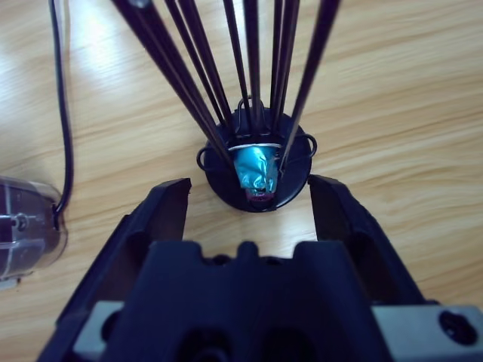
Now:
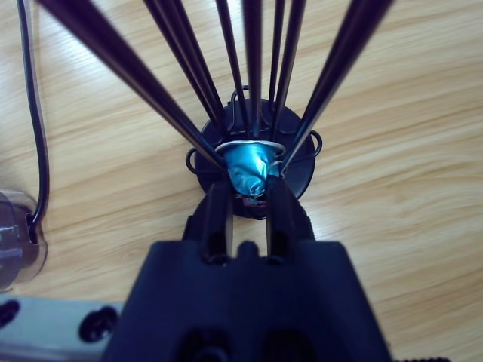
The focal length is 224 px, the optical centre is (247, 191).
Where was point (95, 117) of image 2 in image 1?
[117, 120]
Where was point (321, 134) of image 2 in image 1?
[316, 138]
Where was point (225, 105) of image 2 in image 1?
[233, 112]
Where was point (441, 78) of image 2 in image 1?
[428, 90]
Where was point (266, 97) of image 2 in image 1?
[268, 105]
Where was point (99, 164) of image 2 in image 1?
[119, 161]
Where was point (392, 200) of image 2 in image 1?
[381, 199]
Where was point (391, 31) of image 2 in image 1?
[381, 49]
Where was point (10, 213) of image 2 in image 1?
[38, 203]
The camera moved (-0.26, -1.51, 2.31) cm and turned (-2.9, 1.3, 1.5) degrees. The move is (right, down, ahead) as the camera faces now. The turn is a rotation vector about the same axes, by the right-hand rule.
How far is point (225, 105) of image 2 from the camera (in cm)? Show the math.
Match in image 1: (233, 112)
Lens distortion: small
Corrected for the turn = (233, 112) rotated by (2.9, -1.3, -1.5) degrees = (225, 99)
Disparity in y = 99 - 105 = -6 px, too small to triangulate
Estimated depth ≈ 21.6 cm
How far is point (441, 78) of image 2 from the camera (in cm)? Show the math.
Match in image 1: (428, 90)
Lens distortion: too large to triangulate
Estimated depth ≈ 21.0 cm
